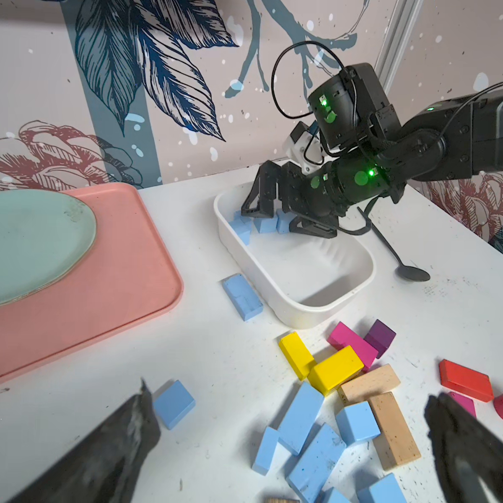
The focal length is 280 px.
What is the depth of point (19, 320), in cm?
31.4
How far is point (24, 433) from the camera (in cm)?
25.4
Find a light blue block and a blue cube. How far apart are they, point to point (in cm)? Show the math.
Light blue block: pixel (307, 477), depth ≈ 26.1 cm
Blue cube: pixel (173, 404), depth ≈ 27.9 cm
Offset across the image ≈ 14.2 cm
Depth offset = 27.9 - 26.1 = 1.8 cm
Straight-line distance = √(offset across the image² + depth offset²) = √(14.2² + 1.8²) = 14.3 cm
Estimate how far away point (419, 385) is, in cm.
36.0
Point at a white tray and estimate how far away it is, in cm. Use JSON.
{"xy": [307, 273], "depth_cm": 44.7}
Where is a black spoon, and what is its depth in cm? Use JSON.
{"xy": [411, 273], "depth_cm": 47.6}
